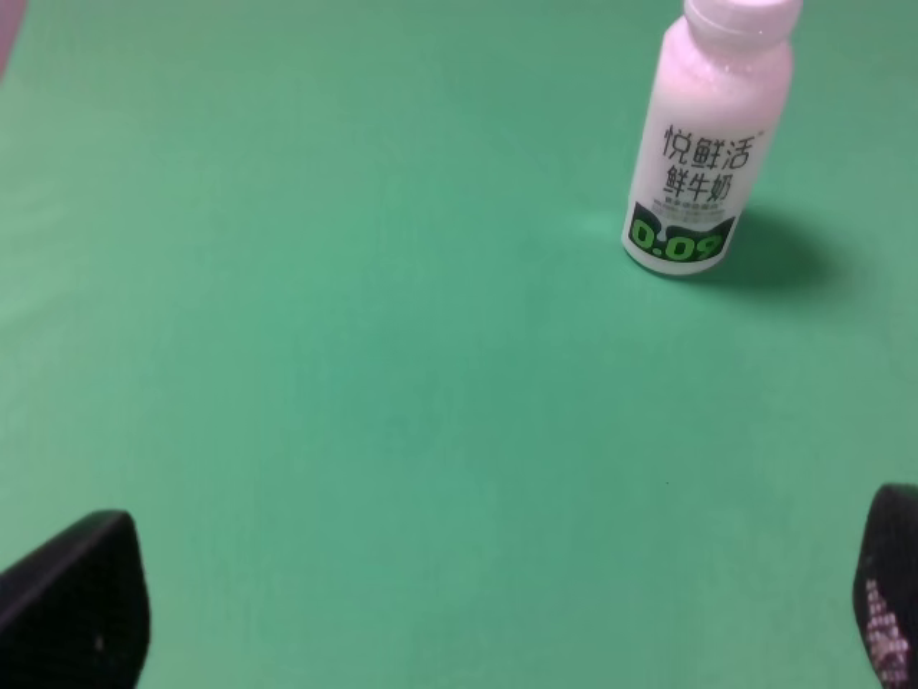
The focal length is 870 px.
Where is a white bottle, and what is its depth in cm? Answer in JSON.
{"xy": [722, 85], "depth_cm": 32.5}
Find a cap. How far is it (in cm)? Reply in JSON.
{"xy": [732, 27], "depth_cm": 30.7}
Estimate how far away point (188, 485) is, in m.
0.36
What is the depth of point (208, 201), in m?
0.44
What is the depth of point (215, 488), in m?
0.36
